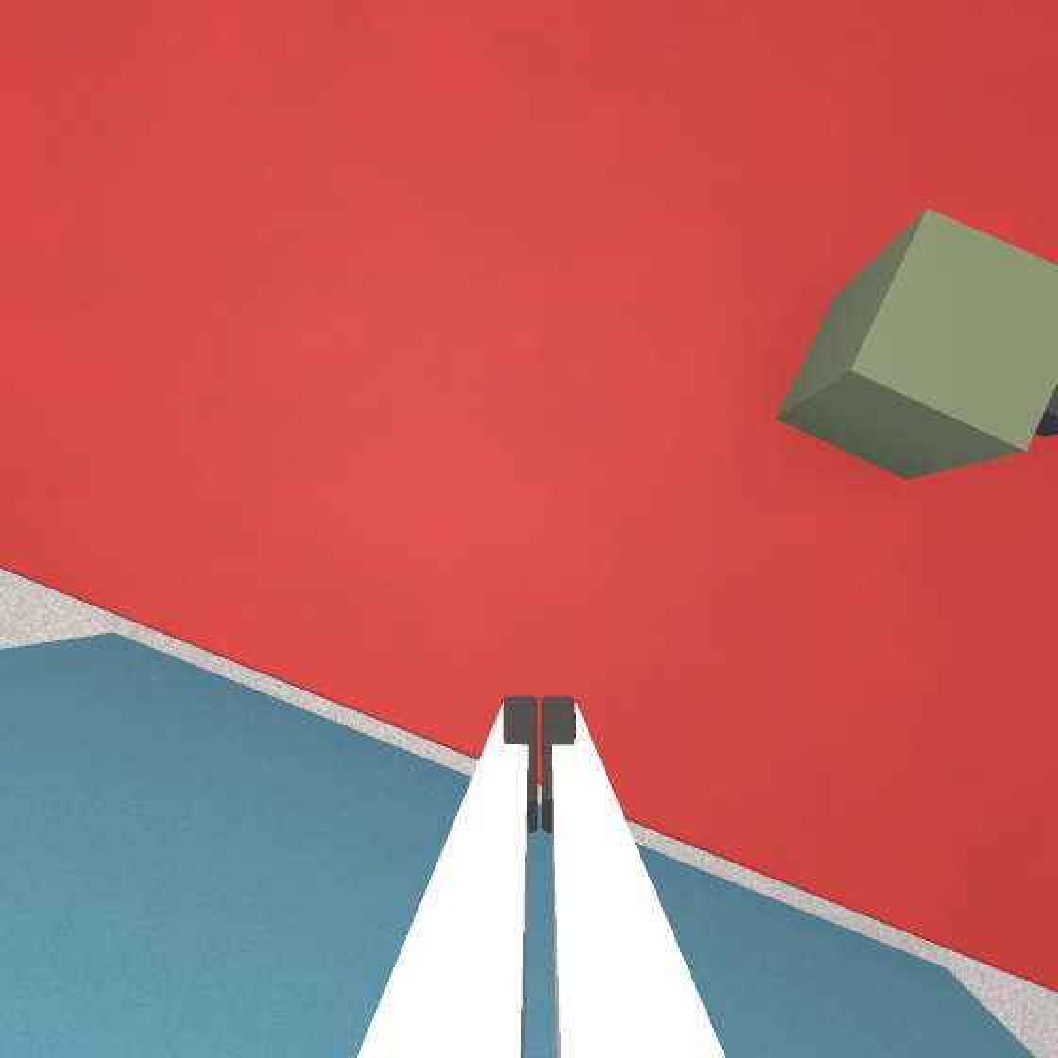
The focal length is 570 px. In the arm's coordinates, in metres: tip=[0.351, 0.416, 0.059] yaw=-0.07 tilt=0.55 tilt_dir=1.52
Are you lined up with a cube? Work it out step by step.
Cube: at (932, 354)
Going straight down, the gripper lands at: (542, 651)
Offset right in the image ~ 0.127 m
Offset up in the image ~ 0.104 m
Image right, in the arm's axes = (cos(yaw), sin(yaw)) = (cos(-0.07), sin(-0.07)) = (0.998, -0.070)
Image up, in the arm's axes = (-sin(yaw), cos(yaw)) = (0.070, 0.998)
Move = offset right * image right + offset up * image up = 0.127 * (0.998, -0.070) + 0.104 * (0.070, 0.998) = (0.134, 0.095) m
Goal = tip + move = (0.351, 0.416) + (0.134, 0.095) = (0.485, 0.511) m
Length of the move = sqrt(0.134**2 + 0.095**2) = 0.164 m
Lined up (within 0.02 m)? 0.164 >= 0.02, so no
